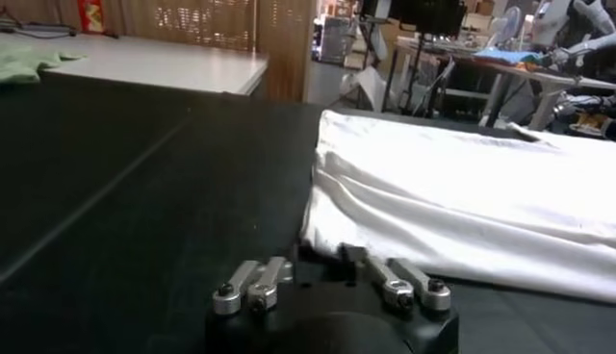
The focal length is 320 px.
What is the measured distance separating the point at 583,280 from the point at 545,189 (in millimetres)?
142

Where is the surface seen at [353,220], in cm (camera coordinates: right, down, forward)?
(3.9, 3.7, 27.4)

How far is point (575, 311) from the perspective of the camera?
0.226 m

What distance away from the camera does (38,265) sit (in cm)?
19.5

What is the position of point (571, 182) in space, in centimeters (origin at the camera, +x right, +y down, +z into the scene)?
(33.0, 0.5, 39.4)

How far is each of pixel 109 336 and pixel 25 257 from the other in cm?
9.2

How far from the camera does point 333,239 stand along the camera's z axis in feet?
0.848

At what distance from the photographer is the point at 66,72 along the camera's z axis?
0.587 metres

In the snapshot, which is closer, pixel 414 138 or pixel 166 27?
pixel 414 138

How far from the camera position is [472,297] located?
0.239 m

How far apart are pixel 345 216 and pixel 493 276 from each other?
0.127 metres

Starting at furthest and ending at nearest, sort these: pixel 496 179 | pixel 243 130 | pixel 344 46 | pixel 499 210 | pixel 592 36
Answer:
pixel 344 46
pixel 592 36
pixel 243 130
pixel 496 179
pixel 499 210

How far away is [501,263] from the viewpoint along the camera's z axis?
0.256m

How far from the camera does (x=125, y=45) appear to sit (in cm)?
90.7

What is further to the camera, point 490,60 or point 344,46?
point 344,46

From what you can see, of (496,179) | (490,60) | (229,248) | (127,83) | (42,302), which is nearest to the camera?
(42,302)

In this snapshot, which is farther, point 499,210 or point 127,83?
point 127,83

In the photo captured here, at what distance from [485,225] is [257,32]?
1.159 metres

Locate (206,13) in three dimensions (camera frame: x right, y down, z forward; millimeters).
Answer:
(-385, -618, 1182)

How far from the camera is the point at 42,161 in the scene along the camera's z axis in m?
0.303

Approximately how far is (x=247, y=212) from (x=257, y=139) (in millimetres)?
160

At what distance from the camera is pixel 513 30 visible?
3.418 meters

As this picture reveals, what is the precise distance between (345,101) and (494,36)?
6.270 feet
